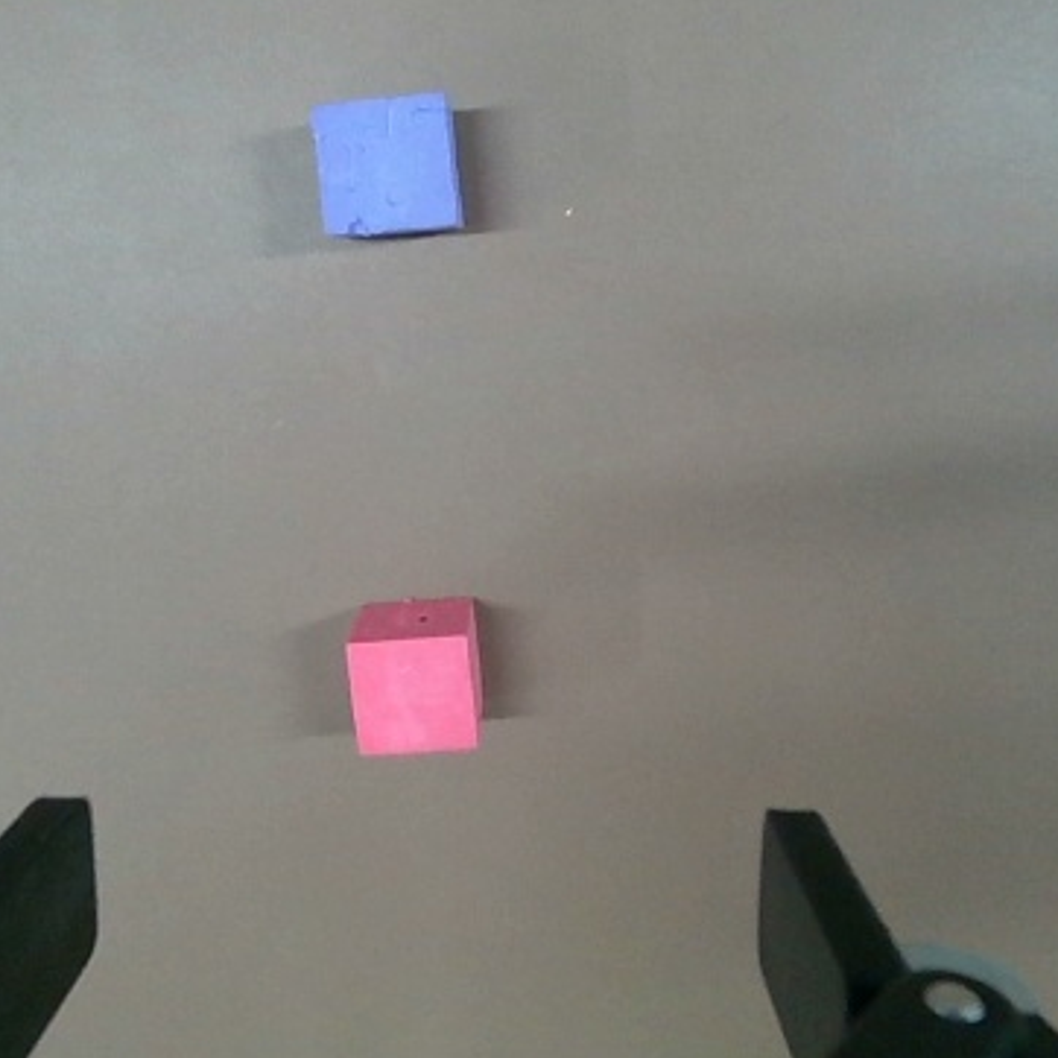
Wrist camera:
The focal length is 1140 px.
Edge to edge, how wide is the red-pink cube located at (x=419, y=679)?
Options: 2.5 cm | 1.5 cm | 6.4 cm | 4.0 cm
6.4 cm
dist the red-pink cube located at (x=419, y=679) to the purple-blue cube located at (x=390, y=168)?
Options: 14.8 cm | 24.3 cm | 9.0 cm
24.3 cm
